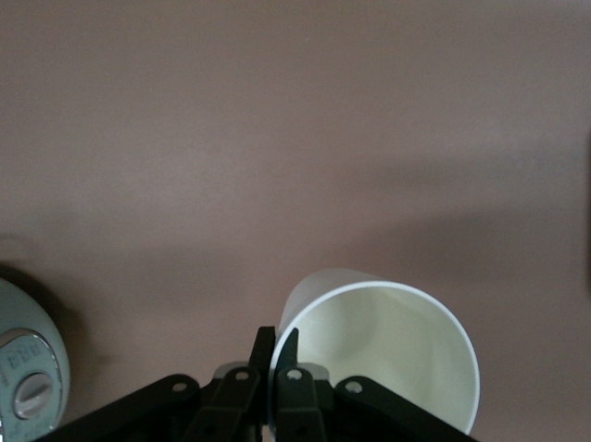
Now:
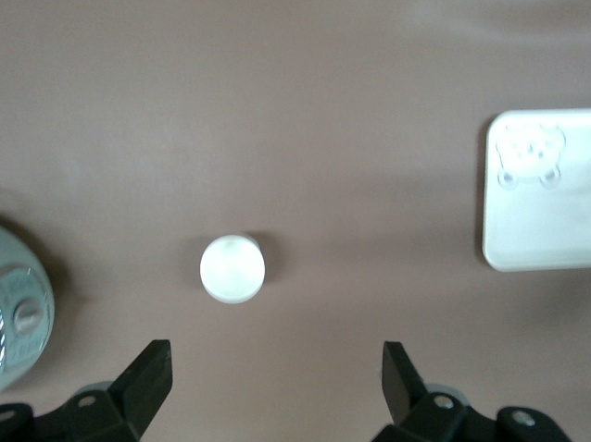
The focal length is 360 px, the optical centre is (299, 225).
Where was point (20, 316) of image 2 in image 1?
[23, 398]
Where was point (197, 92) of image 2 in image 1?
[225, 105]
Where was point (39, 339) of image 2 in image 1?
[50, 417]
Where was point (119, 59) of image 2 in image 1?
[130, 71]
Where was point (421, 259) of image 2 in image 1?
[514, 297]
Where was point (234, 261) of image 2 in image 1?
hidden
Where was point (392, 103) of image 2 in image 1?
[472, 101]
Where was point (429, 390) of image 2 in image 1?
on the gripper
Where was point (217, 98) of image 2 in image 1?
[249, 110]
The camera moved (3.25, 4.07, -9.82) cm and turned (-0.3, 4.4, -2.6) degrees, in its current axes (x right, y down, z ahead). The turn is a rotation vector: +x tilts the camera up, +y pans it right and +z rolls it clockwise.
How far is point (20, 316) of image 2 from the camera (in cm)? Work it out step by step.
Match in image 1: (23, 398)
Lens distortion: small
Without the rotation = (23, 398) rotated by (0.3, -4.4, 2.6) degrees = (-31, 393)
Shift in y = 393 - 316 = 77 px
Pixels from centre = 393 - 225 = 168 px
Depth = (focal length × move down - pixels from centre × move ahead) / shift = (360 × 4.07 - 168 × (-9.82)) / 77 = (1465.2 - (-1649.76)) / 77 = 3114.96 / 77 = 40.5 cm
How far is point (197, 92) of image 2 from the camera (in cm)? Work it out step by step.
Match in image 1: (225, 105)
Lens distortion: small
Without the rotation = (225, 105) rotated by (0.3, -4.4, 2.6) degrees = (201, 97)
Shift in y = 97 - 92 = 5 px, too small to triangulate
Depth by eye ≈ 47.3 cm
